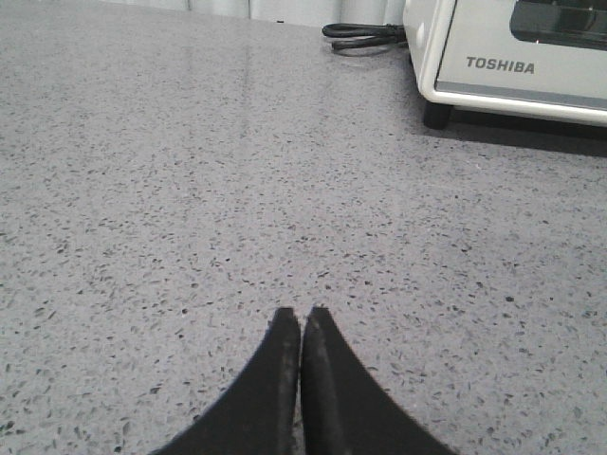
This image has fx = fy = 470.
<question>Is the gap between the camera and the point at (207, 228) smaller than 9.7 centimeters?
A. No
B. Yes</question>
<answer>A.</answer>
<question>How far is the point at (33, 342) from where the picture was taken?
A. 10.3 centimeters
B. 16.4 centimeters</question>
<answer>B.</answer>
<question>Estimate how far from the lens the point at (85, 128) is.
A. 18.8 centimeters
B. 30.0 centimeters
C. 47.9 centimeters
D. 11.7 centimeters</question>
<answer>B.</answer>
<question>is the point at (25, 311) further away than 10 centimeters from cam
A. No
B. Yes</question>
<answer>B.</answer>
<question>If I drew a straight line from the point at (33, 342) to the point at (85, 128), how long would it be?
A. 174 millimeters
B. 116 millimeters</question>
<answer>A.</answer>
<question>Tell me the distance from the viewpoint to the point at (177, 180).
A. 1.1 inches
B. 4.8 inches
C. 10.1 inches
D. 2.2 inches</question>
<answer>C.</answer>
